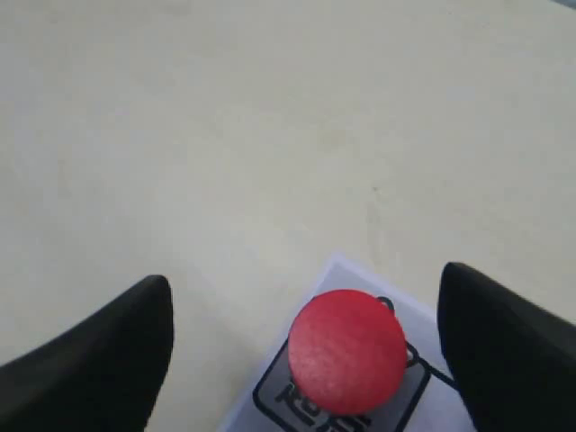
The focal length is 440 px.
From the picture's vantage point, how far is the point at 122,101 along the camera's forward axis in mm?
248

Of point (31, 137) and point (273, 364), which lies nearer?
point (273, 364)

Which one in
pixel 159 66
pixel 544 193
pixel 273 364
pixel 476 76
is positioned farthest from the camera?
pixel 159 66

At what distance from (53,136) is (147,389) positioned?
21.7 cm

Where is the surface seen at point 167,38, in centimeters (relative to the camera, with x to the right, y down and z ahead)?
(-7.1, -9.6, 26.7)

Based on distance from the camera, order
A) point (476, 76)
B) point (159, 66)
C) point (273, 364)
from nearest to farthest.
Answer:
point (273, 364) → point (476, 76) → point (159, 66)

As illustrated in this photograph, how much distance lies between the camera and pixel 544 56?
0.767 ft

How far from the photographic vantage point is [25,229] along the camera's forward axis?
218 mm

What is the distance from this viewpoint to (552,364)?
71 mm

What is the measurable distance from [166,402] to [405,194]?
6.45 inches

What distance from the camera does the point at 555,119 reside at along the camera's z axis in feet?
0.708

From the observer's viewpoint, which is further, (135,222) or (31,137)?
(31,137)

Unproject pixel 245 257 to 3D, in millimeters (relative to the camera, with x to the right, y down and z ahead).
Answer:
(-19, 27, 200)

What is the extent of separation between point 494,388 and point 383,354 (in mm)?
51

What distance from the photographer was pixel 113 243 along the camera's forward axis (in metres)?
0.209

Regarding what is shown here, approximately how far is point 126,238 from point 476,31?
0.214m

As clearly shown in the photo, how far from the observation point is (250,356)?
18.1 centimetres

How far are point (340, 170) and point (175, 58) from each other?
122 mm

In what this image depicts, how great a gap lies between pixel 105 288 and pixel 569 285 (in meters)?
0.196

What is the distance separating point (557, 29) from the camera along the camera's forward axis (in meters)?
0.241

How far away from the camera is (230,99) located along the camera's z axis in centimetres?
24.1

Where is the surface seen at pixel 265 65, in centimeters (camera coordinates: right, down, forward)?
(-1.2, -7.5, 25.0)

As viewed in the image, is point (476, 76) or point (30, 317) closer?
point (30, 317)
